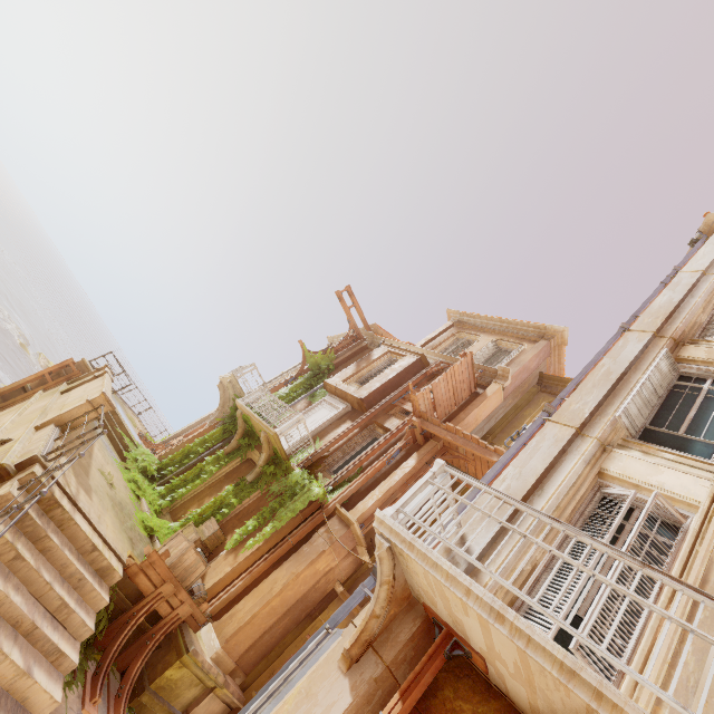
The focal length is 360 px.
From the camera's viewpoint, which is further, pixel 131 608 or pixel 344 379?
pixel 344 379

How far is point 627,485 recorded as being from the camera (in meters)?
5.46

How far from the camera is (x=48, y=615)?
553cm

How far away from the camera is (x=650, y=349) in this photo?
25.5ft

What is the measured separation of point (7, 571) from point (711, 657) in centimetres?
869

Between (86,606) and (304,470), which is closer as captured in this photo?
(86,606)

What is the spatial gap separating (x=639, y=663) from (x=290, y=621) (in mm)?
8616

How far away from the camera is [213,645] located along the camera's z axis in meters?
8.24

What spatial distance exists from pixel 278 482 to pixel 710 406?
1122cm

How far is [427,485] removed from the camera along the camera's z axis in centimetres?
470

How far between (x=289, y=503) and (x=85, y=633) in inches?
223

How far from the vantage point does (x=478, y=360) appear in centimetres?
1645

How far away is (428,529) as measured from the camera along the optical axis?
4039 millimetres

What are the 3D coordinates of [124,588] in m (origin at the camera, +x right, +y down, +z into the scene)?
(-4.82, 4.80, 7.40)

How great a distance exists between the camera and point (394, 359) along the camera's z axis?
17.4 m

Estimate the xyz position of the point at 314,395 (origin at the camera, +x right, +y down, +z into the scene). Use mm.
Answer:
(-2072, 1856, 17219)

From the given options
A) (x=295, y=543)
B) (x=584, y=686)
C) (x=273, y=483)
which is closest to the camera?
(x=584, y=686)

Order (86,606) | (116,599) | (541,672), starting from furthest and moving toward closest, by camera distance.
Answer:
(116,599), (86,606), (541,672)

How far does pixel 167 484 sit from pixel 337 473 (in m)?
6.42

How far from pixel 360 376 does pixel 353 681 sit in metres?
13.5

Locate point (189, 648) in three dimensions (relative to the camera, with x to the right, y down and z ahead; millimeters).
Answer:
(-3498, 6078, 7438)

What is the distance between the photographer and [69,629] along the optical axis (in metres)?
5.77

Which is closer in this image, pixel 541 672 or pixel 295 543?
pixel 541 672
